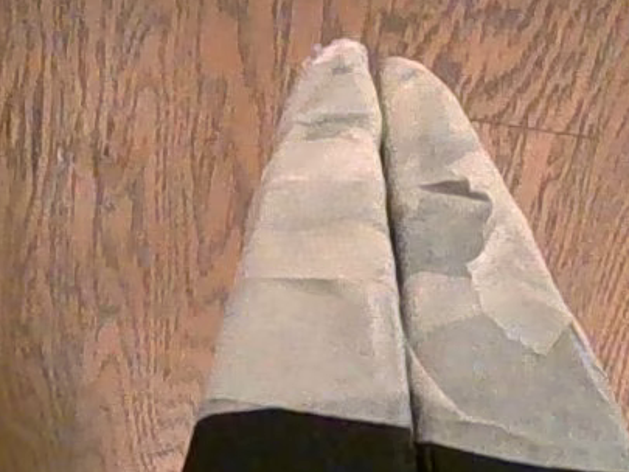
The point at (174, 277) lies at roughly 56.2 cm from the camera.
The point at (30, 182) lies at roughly 54.3 cm from the camera.
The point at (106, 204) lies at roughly 54.9 cm from the camera.
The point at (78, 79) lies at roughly 53.1 cm from the camera.
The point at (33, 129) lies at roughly 53.6 cm from the camera.
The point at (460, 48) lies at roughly 54.3 cm from the camera.
